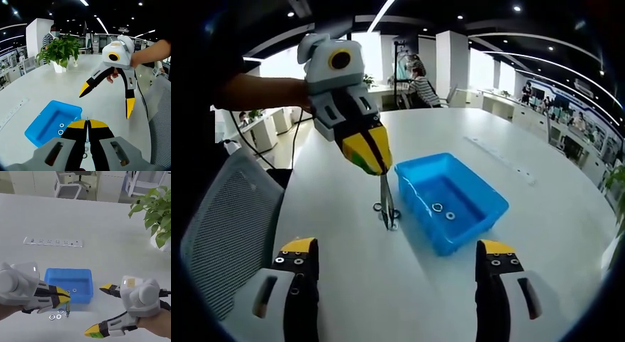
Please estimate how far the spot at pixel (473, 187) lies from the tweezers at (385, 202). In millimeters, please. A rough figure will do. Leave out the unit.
162
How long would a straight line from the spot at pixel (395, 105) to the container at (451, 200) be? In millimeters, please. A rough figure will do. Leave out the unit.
2162
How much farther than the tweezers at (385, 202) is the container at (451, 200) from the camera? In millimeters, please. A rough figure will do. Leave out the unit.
87
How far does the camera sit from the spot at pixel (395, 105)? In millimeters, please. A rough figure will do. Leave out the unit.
2121
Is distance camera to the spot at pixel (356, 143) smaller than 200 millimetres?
Yes
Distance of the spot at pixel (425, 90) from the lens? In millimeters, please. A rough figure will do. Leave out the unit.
2025
